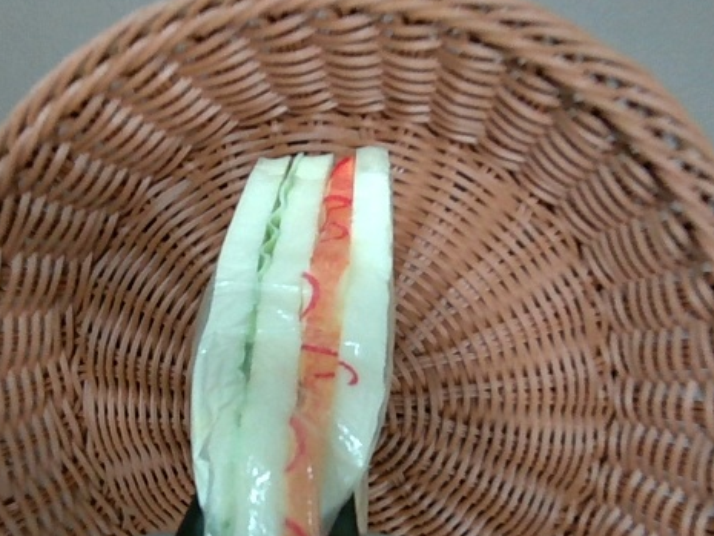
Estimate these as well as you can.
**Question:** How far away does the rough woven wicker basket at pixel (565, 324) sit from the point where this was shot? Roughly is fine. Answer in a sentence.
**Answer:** I'd estimate 23 centimetres.

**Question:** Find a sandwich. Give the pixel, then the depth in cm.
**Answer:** (297, 401), 14 centimetres

